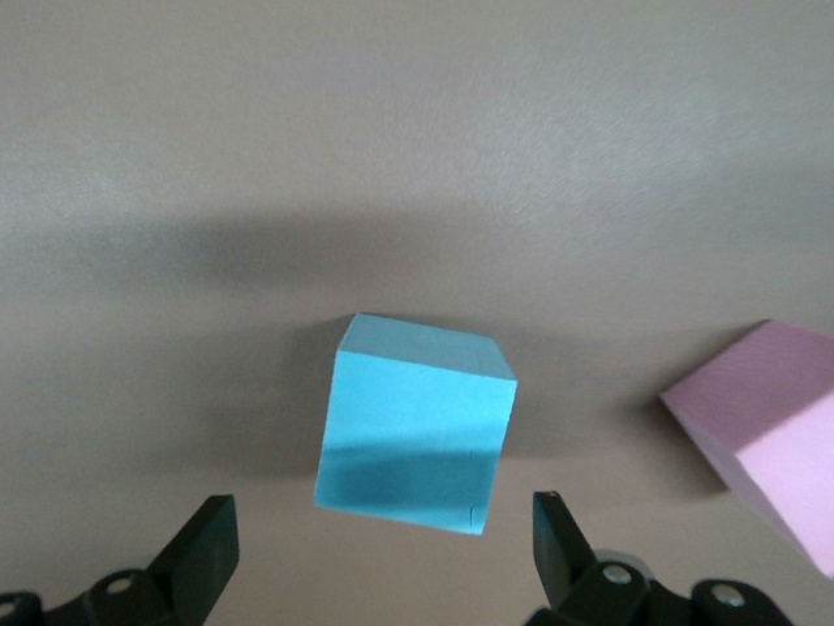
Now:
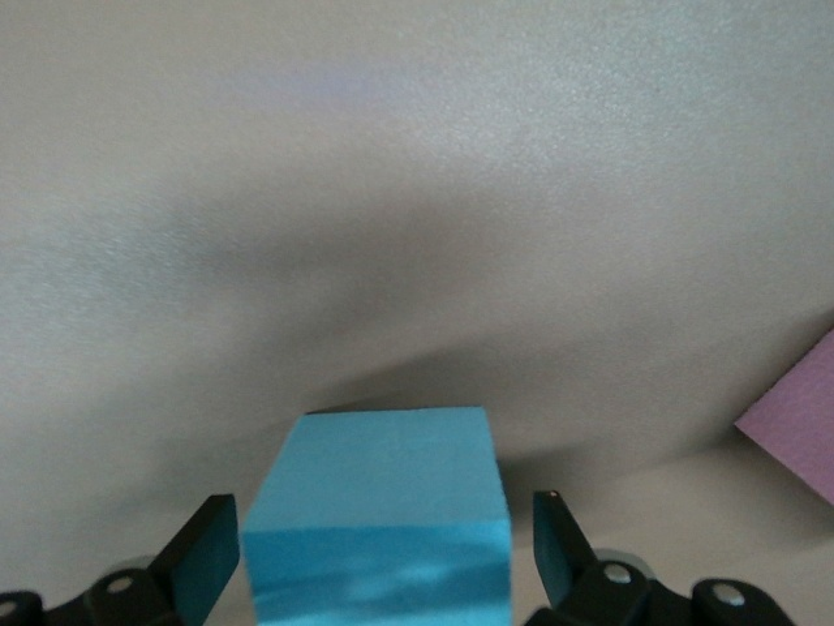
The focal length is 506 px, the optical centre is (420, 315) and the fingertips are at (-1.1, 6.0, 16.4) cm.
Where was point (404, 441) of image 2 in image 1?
[439, 340]
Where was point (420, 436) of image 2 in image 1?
[450, 340]
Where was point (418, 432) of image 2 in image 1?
[449, 338]
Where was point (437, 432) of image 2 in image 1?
[462, 341]
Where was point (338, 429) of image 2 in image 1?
[388, 325]
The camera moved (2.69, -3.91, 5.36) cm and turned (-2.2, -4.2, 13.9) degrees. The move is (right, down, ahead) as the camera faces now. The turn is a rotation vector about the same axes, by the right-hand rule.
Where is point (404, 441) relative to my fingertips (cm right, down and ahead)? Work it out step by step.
Same point in image 1: (439, 340)
Lens distortion: small
Without the rotation = (439, 340) rotated by (2.2, 4.2, -13.9) degrees = (479, 311)
Parallax in y = 311 - 441 = -130 px
Pixels from centre = 311 - 315 = -4 px
Depth = (focal length × move down - pixels from centre × move ahead) / parallax = (506 × (-3.91) - (-4) × 5.36) / (-130) = (-1978.46 - (-21.44)) / (-130) = -1957.02 / (-130) = 15.1 cm
Right of the camera = (x - centre x) × depth / focal length = (404 - 420) × 15.1 / 506 = -0.5 cm
Down from the camera = (y - centre y) × depth / focal length = (441 - 315) × 15.1 / 506 = 3.8 cm
From the fingertips = (right, down, depth) - fingertips = (-0.5, 3.8, 15.1) - (-1.1, 6.0, 16.4) = (0.6, -2.2, -1.3) cm
Would closing now pinch that exact spot? no
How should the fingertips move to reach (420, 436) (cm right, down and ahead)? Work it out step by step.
Same point in image 1: (450, 340)
Lens distortion: small
Without the rotation = (450, 340) rotated by (2.2, 4.2, -13.9) degrees = (490, 308)
Parallax in y = 308 - 436 = -128 px
Pixels from centre = 308 - 315 = -7 px
Depth = (focal length × move down - pixels from centre × move ahead) / parallax = (506 × (-3.91) - (-7) × 5.36) / (-128) = (-1978.46 - (-37.52)) / (-128) = -1940.94 / (-128) = 15.2 cm
Right of the camera = (x - centre x) × depth / focal length = (420 - 420) × 15.2 / 506 = 0.0 cm
Down from the camera = (y - centre y) × depth / focal length = (436 - 315) × 15.2 / 506 = 3.6 cm
From the fingertips = (right, down, depth) - fingertips = (0.0, 3.6, 15.2) - (-1.1, 6.0, 16.4) = (1.1, -2.4, -1.2) cm
Would closing now pinch that exact spot? no
